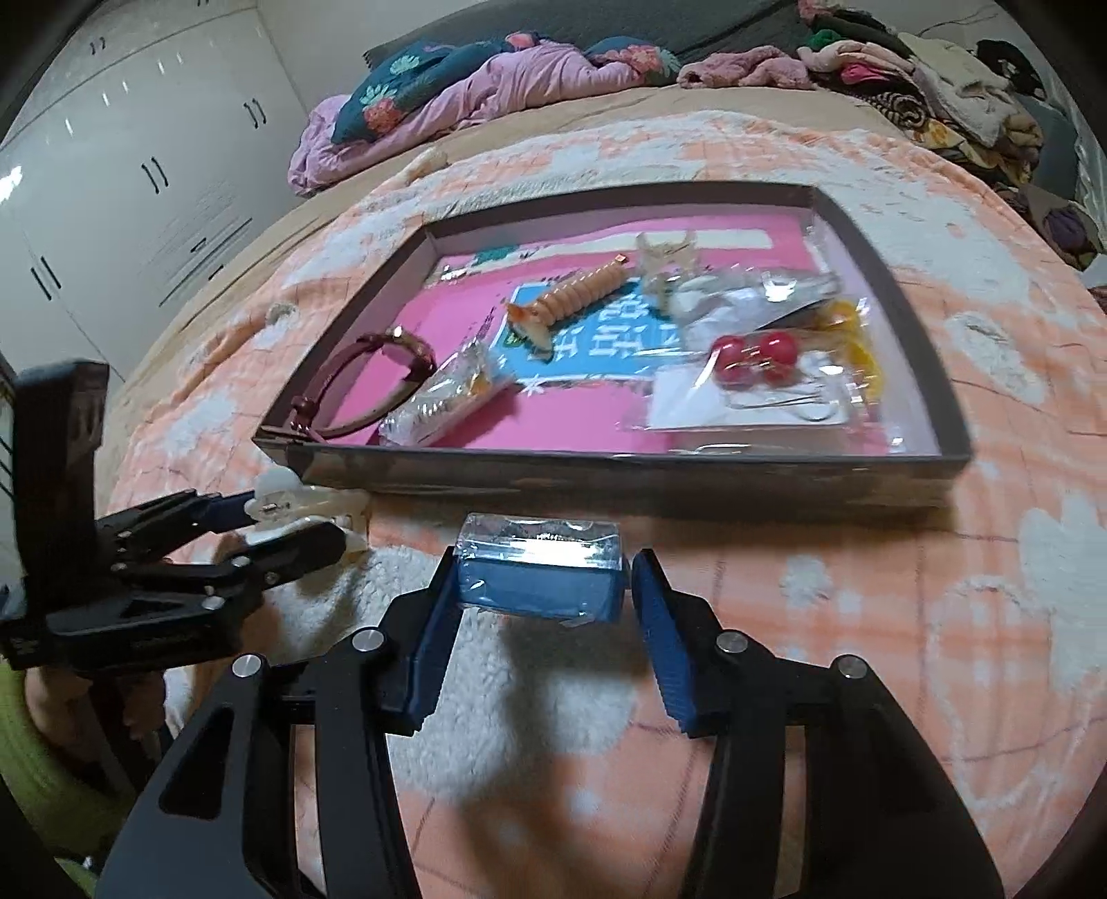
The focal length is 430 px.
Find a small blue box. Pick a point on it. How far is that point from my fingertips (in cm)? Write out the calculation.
Where the fingertips would meet: pixel (553, 572), depth ≈ 12.9 cm
Small blue box: pixel (562, 569), depth ≈ 10.0 cm
Forward = object depth − fingertip depth = 10.0 − 12.9 = -2.9 cm
Right of the fingertips ≈ 0.2 cm
Down from the fingertips ≈ -0.9 cm
Total distance = √(forward² + right² + down²) = √((-2.9)² + 0.2² + (-0.9)²) = 3.0 cm
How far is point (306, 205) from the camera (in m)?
1.126
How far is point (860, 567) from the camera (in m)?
0.111
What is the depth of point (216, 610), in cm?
9.4
